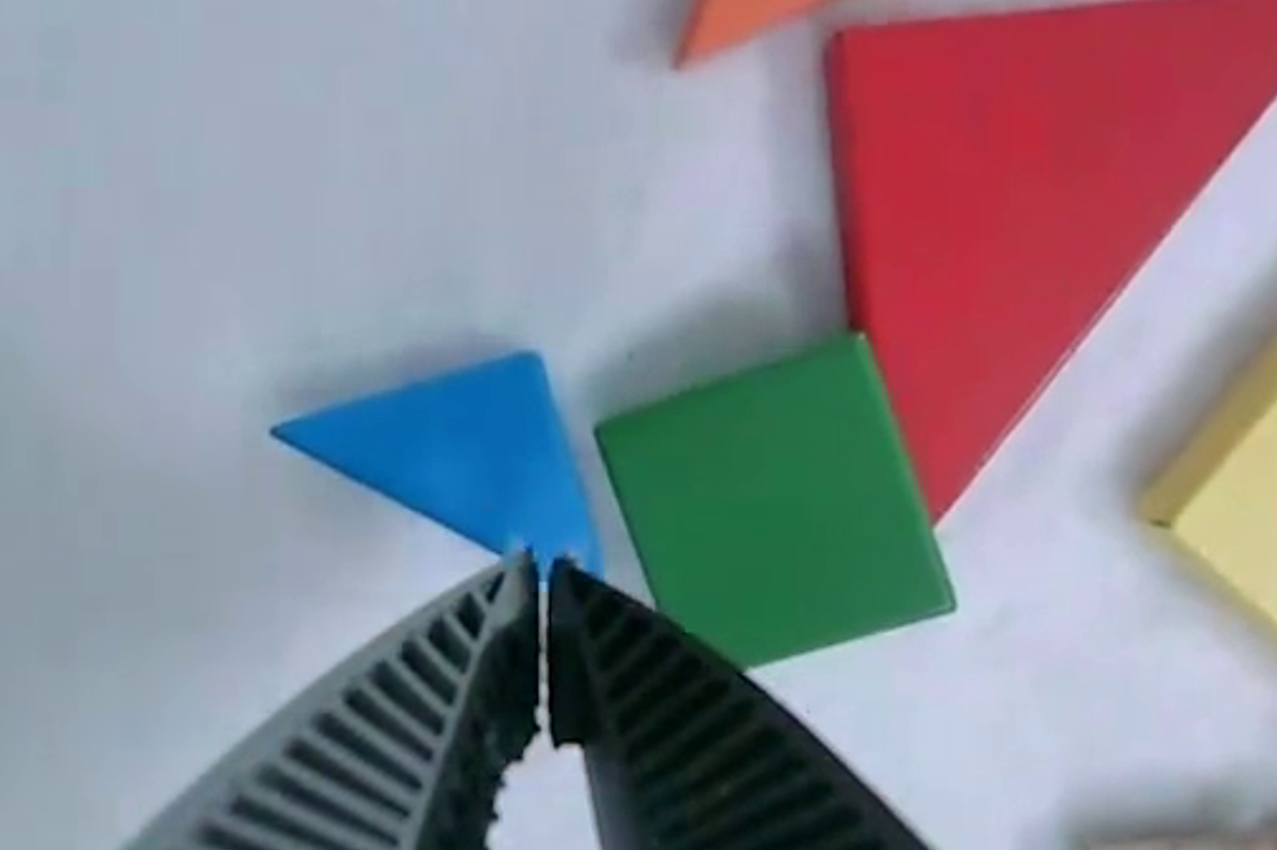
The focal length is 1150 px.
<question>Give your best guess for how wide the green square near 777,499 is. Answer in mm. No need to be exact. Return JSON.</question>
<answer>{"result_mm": 33}</answer>
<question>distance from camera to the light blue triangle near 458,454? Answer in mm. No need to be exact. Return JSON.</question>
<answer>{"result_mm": 134}</answer>
